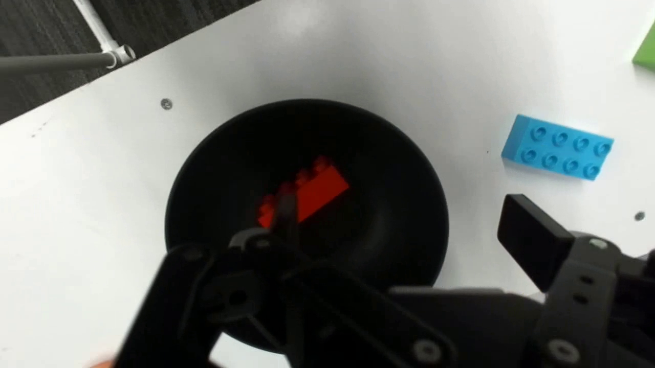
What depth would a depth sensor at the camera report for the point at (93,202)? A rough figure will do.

approximately 11 inches

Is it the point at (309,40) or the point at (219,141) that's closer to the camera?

the point at (219,141)

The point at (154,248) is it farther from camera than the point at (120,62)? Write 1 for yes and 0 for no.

0

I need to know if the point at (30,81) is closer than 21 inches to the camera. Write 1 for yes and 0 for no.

0

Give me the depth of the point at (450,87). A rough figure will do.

approximately 10 inches

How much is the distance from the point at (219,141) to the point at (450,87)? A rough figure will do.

approximately 6 inches

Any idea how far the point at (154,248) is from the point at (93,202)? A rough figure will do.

approximately 2 inches

